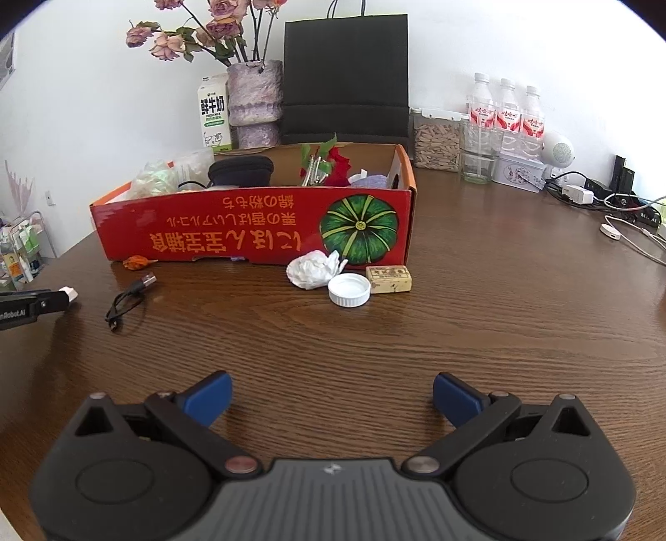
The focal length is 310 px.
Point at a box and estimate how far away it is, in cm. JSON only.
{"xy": [285, 220], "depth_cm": 23.4}
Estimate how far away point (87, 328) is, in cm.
20.3
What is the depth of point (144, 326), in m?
0.205
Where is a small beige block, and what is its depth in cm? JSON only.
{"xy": [391, 279], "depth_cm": 22.5}
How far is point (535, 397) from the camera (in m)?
0.147
